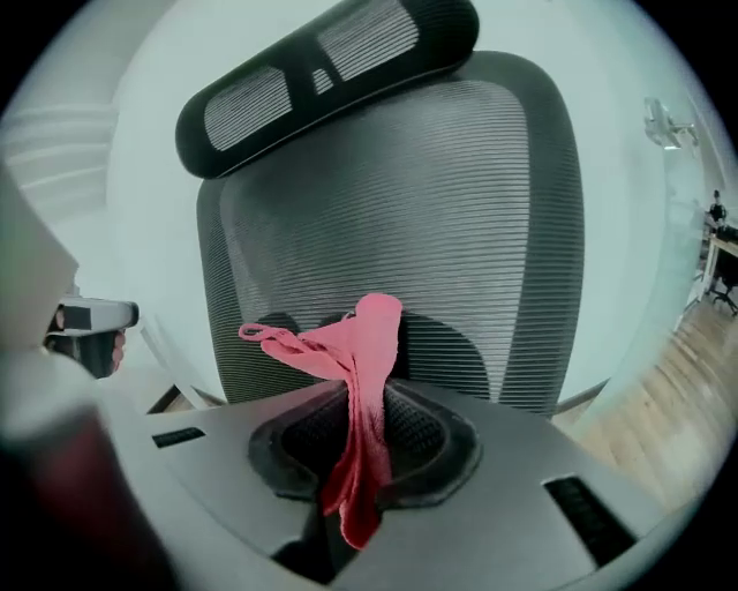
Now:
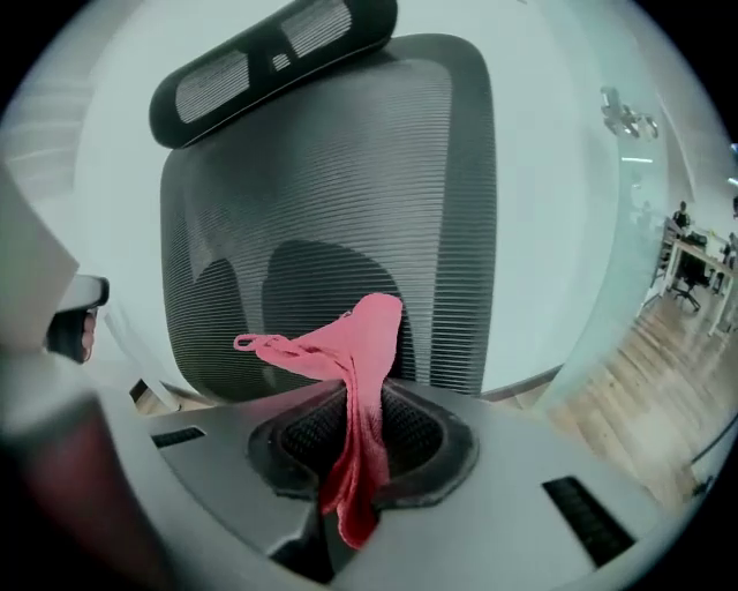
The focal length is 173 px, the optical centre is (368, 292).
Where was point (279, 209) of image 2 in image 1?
[353, 269]
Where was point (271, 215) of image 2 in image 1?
[343, 274]
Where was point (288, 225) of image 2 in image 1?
[366, 290]
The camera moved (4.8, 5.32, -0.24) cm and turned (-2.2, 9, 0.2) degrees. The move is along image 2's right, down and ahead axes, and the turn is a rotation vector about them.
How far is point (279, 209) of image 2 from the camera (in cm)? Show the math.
Match in image 1: (353, 269)
Lens distortion: too large to triangulate
Estimated depth ≈ 14.4 cm
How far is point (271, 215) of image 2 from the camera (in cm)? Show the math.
Match in image 1: (343, 274)
Lens distortion: too large to triangulate
Estimated depth ≈ 14.6 cm
